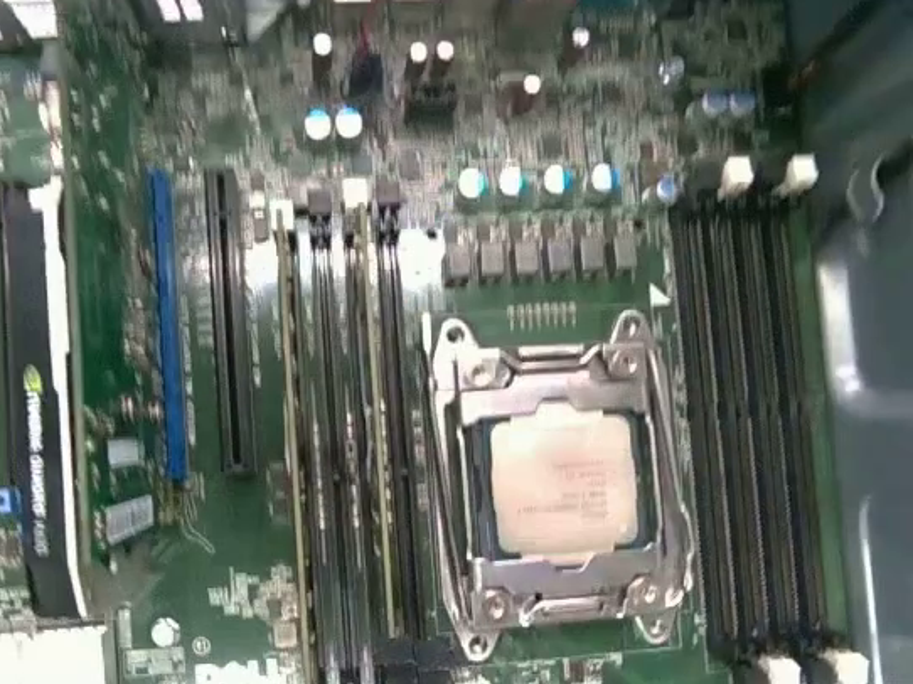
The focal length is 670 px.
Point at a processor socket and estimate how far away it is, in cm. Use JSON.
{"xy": [560, 487], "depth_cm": 19.8}
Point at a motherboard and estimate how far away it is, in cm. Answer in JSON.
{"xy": [255, 607], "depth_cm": 19.9}
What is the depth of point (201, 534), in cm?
19.9
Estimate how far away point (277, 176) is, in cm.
20.5
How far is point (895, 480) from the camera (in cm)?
19.0
